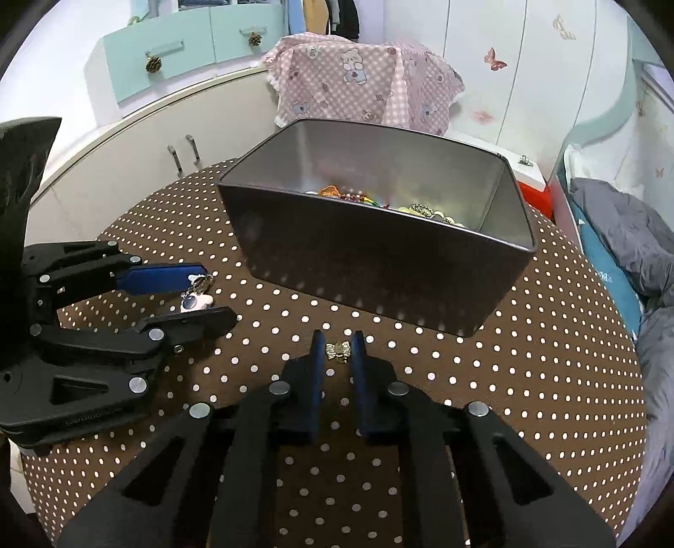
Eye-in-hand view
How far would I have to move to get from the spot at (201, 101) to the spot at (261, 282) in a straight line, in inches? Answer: A string stretched from the spot at (201, 101) to the spot at (261, 282) would measure 29.4 in.
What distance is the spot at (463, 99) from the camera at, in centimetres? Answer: Along the camera's viewing axis, the spot at (463, 99) is 105.1 cm out.
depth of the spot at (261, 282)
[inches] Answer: Measured from the camera, the spot at (261, 282) is 6.1 in away.
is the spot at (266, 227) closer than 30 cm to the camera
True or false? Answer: true
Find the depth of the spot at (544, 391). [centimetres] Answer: Relative to the camera, the spot at (544, 391) sits at a depth of 10.1 cm.
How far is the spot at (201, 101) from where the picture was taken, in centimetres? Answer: The camera is separated from the spot at (201, 101) by 56.6 cm.
